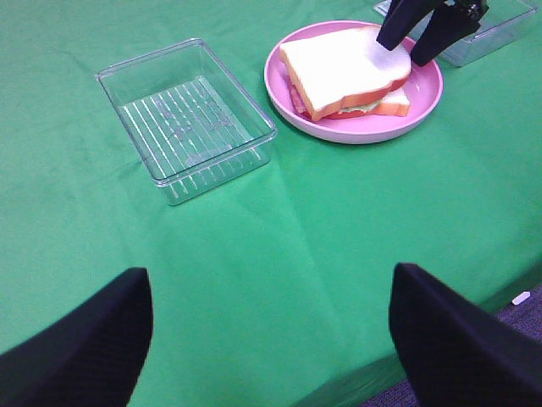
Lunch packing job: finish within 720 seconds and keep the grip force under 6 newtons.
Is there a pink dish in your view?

Yes, there is a pink dish near the top of the view.

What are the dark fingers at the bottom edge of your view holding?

Nothing, they look empty.

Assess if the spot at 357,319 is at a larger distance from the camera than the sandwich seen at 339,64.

No

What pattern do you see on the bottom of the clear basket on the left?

Rows of parallel lines or slots

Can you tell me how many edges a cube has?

A cube has 12 edges.

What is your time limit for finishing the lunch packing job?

720 seconds

